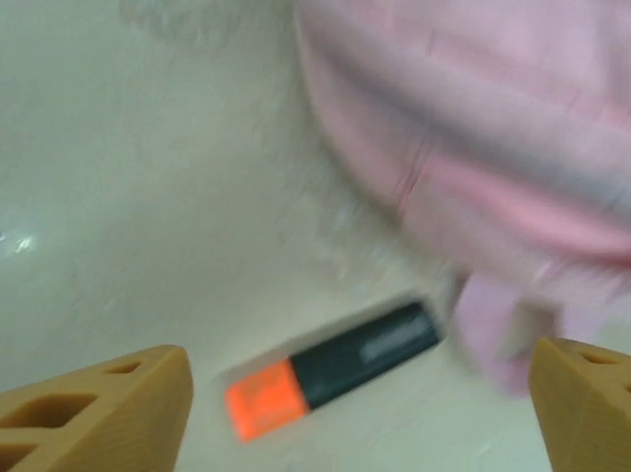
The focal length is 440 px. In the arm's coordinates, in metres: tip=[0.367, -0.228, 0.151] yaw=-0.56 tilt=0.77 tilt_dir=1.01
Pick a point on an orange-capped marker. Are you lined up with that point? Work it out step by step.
Orange-capped marker: pixel (335, 366)
Where the gripper would land, going straight down: (356, 351)
Error right in the picture ≈ -0.010 m
Error up in the picture ≈ -0.006 m
Picture right, in the arm's axes = (cos(yaw), sin(yaw)) = (cos(-0.56), sin(-0.56)) = (0.847, -0.531)
Picture up, in the arm's axes = (-sin(yaw), cos(yaw)) = (0.531, 0.847)
Move = error right * picture right + error up * picture up = -0.010 * (0.847, -0.531) + (-0.006) * (0.531, 0.847) = (-0.012, 0.000) m
New position = tip + move = (0.367, -0.228) + (-0.012, 0.000) = (0.355, -0.228) m
Distance to move = sqrt((-0.012)^2 + 0.000^2) = 0.012 m
Lined up (within 0.02 m)? 0.012 < 0.02, so yes
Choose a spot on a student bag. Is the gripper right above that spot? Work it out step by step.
Student bag: pixel (502, 104)
Where the gripper would land, going straight down: (356, 351)
Error right in the picture ≈ 0.047 m
Error up in the picture ≈ 0.078 m
Picture right, in the arm's axes = (cos(yaw), sin(yaw)) = (cos(-0.56), sin(-0.56)) = (0.847, -0.531)
Picture up, in the arm's axes = (-sin(yaw), cos(yaw)) = (0.531, 0.847)
Move = error right * picture right + error up * picture up = 0.047 * (0.847, -0.531) + 0.078 * (0.531, 0.847) = (0.081, 0.041) m
New position = tip + move = (0.367, -0.228) + (0.081, 0.041) = (0.448, -0.187) m
Distance to move = sqrt(0.081^2 + 0.041^2) = 0.091 m
Lined up (within 0.02 m)? 0.091 >= 0.02, so no
